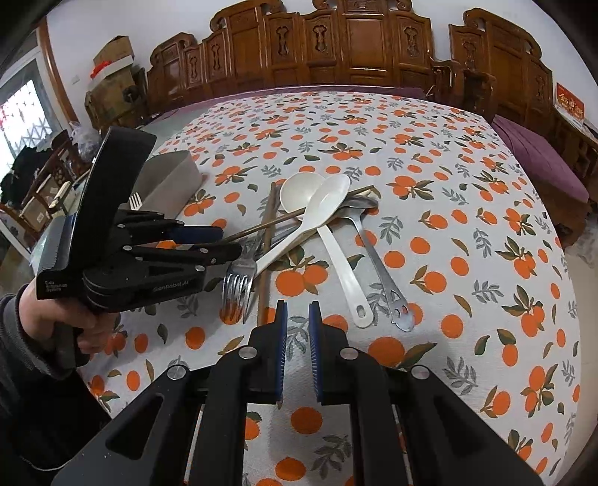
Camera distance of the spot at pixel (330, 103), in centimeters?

46.7 cm, roughly.

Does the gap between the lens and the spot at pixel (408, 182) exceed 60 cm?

No.

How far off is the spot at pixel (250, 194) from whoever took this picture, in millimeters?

Somewhere near 283 mm.

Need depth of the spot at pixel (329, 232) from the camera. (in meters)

Looks like 0.198 m.

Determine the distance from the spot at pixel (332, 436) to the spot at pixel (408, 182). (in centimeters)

Approximately 27.9 cm.

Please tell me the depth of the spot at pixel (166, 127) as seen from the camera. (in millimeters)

The camera is 632 mm from the spot at pixel (166, 127).

